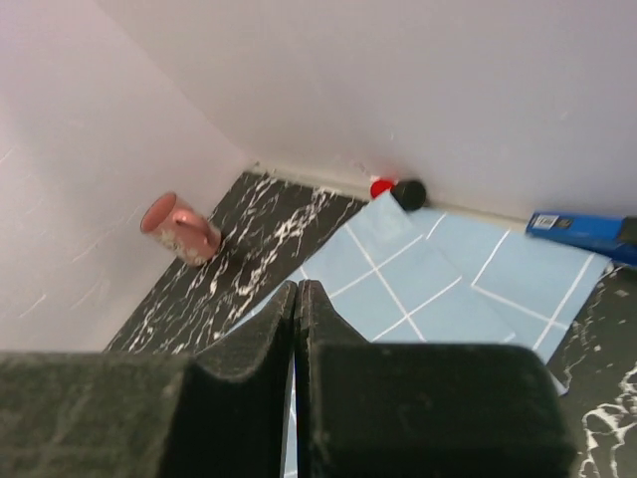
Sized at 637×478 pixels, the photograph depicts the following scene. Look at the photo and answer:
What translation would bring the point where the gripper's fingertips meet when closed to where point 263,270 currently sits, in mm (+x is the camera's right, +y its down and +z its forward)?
(-80, 26, 466)

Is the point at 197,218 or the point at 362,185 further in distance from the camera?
the point at 197,218

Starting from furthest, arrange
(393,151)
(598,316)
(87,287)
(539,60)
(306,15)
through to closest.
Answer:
(87,287) → (393,151) → (306,15) → (598,316) → (539,60)

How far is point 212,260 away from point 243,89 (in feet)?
0.983

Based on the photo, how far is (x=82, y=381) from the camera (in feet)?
0.104

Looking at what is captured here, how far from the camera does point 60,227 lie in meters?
0.678

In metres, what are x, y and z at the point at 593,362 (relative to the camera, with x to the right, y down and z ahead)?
(0.222, 0.097, 0.313)

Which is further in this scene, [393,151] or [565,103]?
[393,151]

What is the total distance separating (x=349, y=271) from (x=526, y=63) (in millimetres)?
301

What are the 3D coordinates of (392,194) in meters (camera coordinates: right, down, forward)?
(0.097, -0.063, 0.518)

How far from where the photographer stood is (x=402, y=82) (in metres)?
0.384

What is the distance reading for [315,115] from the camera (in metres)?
0.539

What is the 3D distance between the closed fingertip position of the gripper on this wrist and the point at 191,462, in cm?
11.0

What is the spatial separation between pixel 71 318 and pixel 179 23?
0.553 m

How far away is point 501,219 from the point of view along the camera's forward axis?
442mm

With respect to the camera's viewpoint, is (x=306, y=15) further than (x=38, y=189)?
No

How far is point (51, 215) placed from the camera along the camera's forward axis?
26.20 inches

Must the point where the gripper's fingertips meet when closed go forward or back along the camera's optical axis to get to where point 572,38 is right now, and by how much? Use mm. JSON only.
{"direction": "forward", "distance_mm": 104}

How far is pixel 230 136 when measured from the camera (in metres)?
0.816

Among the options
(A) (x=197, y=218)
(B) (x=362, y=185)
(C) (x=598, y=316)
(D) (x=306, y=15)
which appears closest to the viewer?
(C) (x=598, y=316)

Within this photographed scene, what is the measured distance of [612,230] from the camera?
33.1 cm

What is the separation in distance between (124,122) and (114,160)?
0.071 metres

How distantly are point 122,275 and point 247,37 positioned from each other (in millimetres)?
519

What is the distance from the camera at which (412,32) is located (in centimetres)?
32.7

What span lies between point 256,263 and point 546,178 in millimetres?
425

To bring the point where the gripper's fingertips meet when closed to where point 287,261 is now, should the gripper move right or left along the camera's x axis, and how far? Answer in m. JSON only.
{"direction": "left", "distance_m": 0.040}

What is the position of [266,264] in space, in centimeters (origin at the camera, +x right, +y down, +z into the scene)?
(-8.4, 3.4, 61.8)
